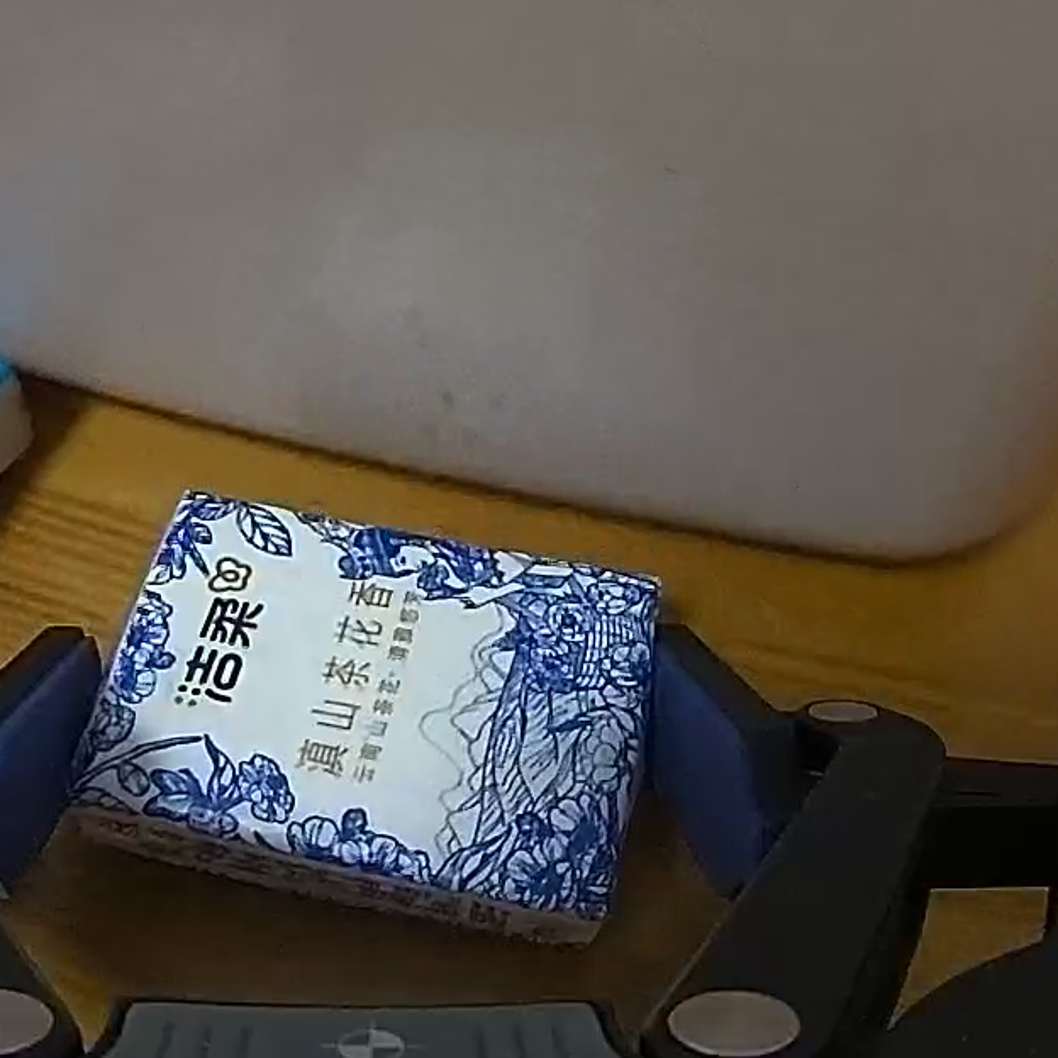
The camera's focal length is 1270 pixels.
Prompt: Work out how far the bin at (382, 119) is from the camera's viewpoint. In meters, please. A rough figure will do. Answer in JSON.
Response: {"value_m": 0.13}

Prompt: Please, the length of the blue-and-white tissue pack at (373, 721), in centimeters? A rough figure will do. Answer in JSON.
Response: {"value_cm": 6}

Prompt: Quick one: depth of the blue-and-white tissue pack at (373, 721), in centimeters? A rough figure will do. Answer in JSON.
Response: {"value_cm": 12}

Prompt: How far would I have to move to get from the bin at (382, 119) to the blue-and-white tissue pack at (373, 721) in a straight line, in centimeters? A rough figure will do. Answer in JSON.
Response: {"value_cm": 6}

